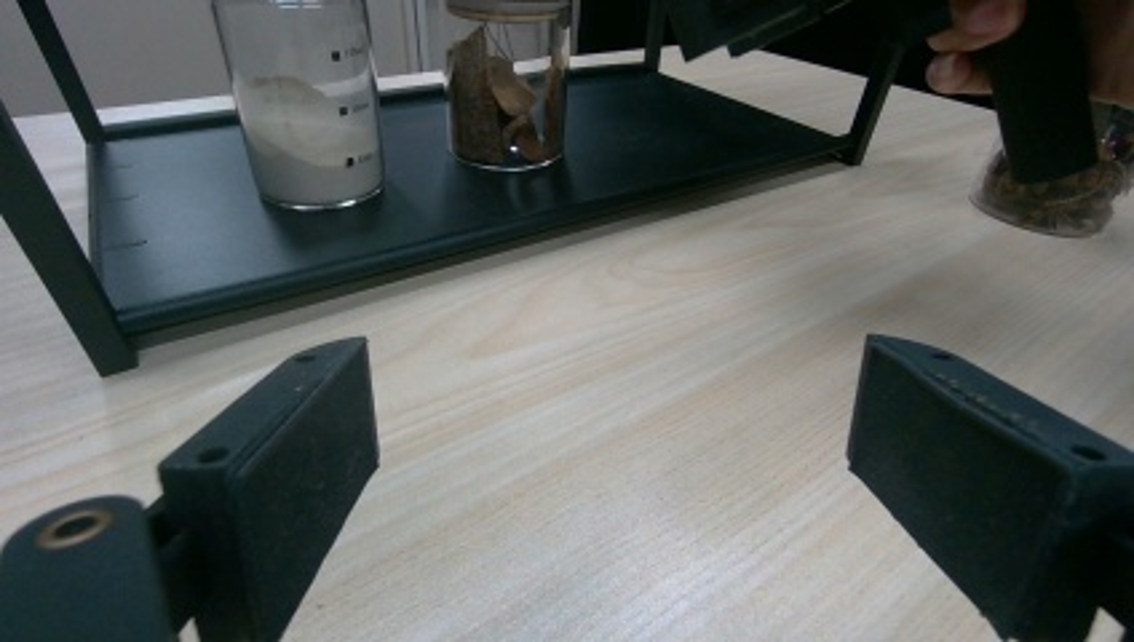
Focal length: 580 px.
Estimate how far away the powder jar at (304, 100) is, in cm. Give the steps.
Real size ≈ 5.4 cm
Edge pixels: (237, 109), (375, 91)
Size in pixels = √((375 − 237)² + (109 − 91)²) = 139 px
Distance = focal length × real size ÷ size in pixels = 580 × 5.4 ÷ 139 = 22.5 cm
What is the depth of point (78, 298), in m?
0.164
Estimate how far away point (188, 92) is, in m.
1.367
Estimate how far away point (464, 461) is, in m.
0.161
